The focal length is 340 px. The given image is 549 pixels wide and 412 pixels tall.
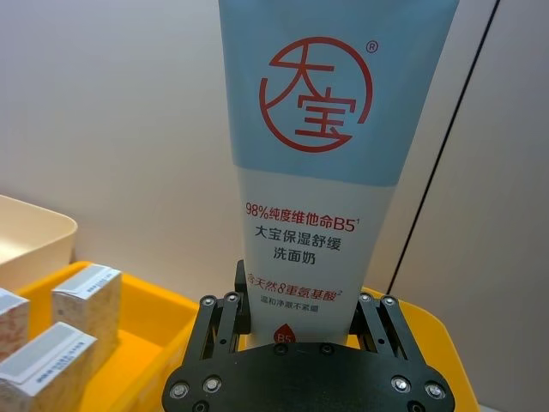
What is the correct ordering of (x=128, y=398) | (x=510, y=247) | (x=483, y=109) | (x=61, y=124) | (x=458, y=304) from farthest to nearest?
(x=61, y=124), (x=458, y=304), (x=510, y=247), (x=483, y=109), (x=128, y=398)

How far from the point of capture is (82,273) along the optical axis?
0.339 metres

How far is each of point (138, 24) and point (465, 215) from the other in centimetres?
47.2

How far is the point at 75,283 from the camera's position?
1.050ft

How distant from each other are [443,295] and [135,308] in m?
0.388

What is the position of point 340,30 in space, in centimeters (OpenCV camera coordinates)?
(1.8, -4.8, 9.2)

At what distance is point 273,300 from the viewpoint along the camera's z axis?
13.8 cm

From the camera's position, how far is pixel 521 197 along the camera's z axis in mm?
391

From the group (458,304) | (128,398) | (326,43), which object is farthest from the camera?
(458,304)

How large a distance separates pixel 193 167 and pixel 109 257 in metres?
0.206

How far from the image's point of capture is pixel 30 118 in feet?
1.599

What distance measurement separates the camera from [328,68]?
0.097 metres

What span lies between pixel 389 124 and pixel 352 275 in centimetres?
6.0

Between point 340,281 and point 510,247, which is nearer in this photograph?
point 340,281

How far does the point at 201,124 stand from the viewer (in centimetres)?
44.0

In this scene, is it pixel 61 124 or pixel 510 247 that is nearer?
pixel 510 247

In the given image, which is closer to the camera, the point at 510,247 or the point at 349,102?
the point at 349,102

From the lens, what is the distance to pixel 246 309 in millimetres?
144

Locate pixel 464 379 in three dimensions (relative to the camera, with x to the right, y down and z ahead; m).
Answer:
(0.174, 0.161, 0.309)

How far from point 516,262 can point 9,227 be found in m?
0.716

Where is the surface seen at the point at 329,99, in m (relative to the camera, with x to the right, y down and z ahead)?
(0.016, -0.032, 0.100)

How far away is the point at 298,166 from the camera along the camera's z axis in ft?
0.371

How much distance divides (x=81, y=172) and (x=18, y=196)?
5.19 inches
